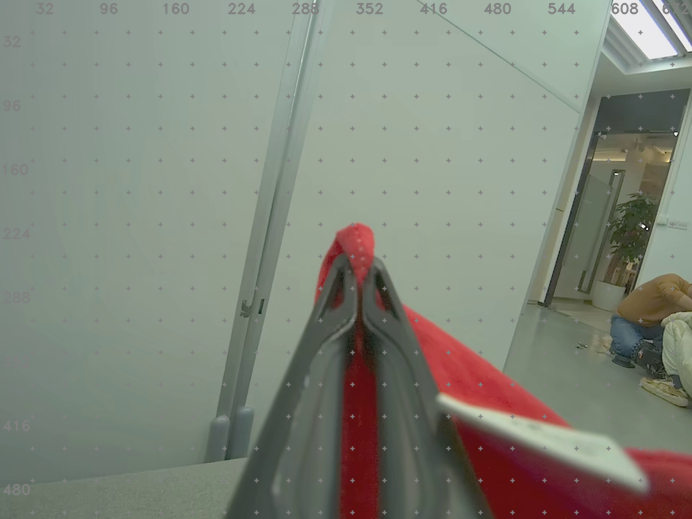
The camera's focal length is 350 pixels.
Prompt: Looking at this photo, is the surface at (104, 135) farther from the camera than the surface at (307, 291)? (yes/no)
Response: No.

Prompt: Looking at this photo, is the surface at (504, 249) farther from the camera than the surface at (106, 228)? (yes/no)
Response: Yes.

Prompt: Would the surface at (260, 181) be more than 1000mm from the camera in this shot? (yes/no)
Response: No.

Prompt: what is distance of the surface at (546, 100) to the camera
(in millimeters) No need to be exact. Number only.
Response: 1031

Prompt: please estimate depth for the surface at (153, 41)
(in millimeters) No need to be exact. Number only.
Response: 534

